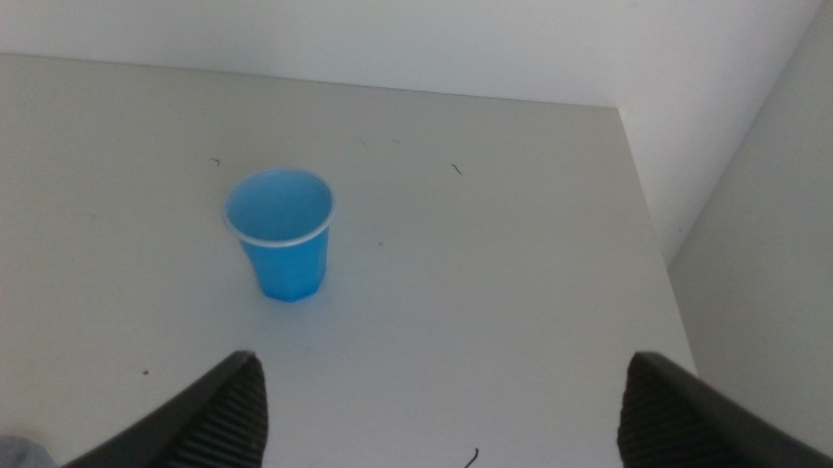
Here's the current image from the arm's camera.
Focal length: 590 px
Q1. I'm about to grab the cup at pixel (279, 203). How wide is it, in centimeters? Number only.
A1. 6.4

